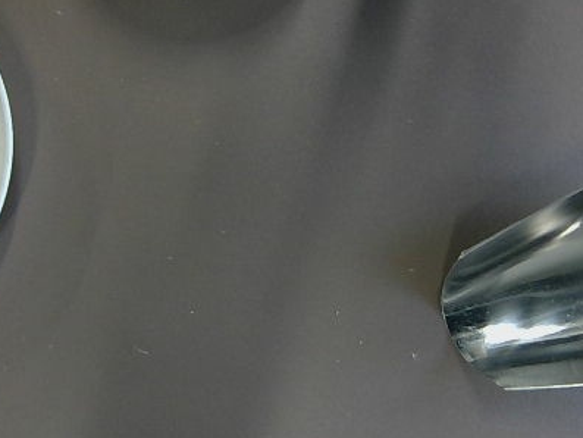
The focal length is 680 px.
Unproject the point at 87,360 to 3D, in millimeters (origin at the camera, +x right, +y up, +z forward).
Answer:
(-106, -74, 350)

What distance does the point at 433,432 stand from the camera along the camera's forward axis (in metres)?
0.348

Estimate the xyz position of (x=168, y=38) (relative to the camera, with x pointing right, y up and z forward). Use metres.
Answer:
(-0.067, 0.097, 0.364)

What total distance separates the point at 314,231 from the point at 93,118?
133 mm

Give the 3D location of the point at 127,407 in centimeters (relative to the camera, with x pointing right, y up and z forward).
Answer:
(-8.5, -9.8, 34.8)

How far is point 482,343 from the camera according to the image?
0.345m

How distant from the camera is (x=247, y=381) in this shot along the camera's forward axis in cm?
34.9

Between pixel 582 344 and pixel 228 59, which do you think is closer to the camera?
pixel 582 344

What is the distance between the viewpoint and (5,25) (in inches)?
14.38

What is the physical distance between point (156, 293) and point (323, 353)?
0.303 feet

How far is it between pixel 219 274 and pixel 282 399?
7.2cm

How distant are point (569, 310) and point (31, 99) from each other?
0.298 metres

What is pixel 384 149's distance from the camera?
1.180 feet

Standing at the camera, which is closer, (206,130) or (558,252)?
(558,252)

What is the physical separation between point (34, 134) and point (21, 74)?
34 mm

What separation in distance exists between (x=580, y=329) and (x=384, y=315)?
0.095 m

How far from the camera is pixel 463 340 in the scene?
1.138ft

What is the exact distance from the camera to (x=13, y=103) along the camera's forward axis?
14.24 inches

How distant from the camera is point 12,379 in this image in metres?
0.349

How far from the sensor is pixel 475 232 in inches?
14.03
